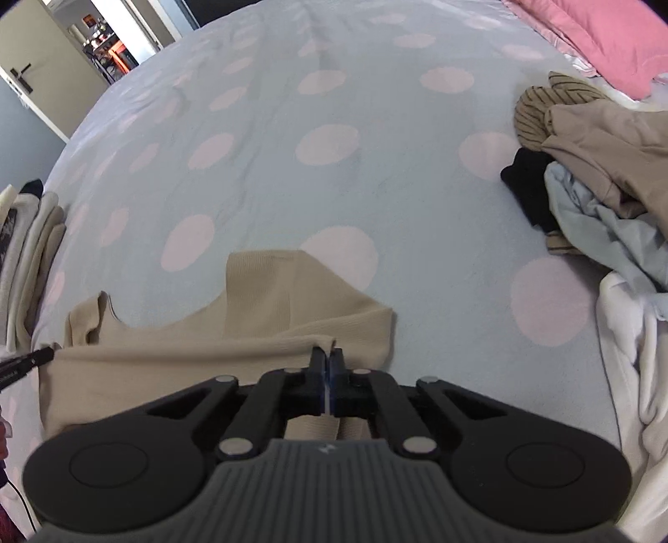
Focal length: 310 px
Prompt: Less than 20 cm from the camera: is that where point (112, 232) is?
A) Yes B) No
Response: B) No

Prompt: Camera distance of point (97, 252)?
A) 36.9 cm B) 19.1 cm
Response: A) 36.9 cm

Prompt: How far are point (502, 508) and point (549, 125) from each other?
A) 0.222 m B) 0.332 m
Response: B) 0.332 m

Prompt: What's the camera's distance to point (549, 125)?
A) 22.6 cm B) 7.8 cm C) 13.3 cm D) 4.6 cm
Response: A) 22.6 cm

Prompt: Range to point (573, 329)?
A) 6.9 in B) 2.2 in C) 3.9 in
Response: A) 6.9 in

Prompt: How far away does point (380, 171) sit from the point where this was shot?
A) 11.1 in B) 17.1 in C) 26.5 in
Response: A) 11.1 in

